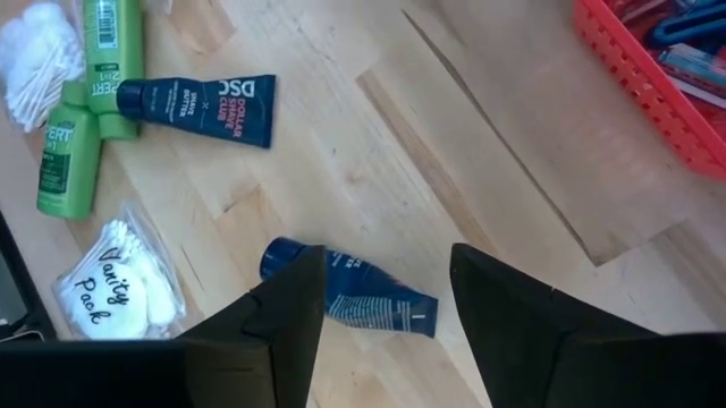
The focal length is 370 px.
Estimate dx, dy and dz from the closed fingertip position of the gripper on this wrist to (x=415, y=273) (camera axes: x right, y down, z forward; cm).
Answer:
(1.9, 2.0, 9.7)

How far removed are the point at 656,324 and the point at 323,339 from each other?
17.1 cm

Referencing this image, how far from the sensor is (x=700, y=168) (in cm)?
15.0

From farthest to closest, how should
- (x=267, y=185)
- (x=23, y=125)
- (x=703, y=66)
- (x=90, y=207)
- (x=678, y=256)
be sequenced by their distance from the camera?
(x=23, y=125), (x=90, y=207), (x=267, y=185), (x=678, y=256), (x=703, y=66)

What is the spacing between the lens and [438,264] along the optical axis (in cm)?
20.2

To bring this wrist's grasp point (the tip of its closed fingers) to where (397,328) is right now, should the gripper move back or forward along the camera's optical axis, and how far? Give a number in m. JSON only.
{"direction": "forward", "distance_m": 0.084}

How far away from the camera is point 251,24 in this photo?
0.238m

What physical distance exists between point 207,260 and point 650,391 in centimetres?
25.2

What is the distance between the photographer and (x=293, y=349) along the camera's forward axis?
0.232ft

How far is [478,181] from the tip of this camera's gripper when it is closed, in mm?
104

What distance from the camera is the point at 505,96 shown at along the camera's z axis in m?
0.190

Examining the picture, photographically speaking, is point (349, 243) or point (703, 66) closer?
point (703, 66)

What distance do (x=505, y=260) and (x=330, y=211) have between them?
0.332 feet

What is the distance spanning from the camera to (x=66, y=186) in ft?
0.862

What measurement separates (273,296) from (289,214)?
162 mm

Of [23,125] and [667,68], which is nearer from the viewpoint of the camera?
[667,68]

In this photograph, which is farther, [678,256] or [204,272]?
[204,272]

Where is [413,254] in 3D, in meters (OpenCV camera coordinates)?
(0.028, 0.028, 0.207)

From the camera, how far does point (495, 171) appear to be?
0.192m

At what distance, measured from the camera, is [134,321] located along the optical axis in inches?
9.61

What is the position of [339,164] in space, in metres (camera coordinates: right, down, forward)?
(-0.013, -0.023, 0.220)

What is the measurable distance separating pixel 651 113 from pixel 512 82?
0.203 ft

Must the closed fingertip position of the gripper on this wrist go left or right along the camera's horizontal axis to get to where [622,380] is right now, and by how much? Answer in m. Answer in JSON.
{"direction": "right", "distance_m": 0.023}

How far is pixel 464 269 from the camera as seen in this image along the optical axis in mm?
94

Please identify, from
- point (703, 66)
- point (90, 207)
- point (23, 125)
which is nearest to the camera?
point (703, 66)

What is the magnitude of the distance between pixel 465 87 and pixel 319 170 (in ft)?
0.312

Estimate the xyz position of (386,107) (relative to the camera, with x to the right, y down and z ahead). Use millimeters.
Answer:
(14, -55, 210)
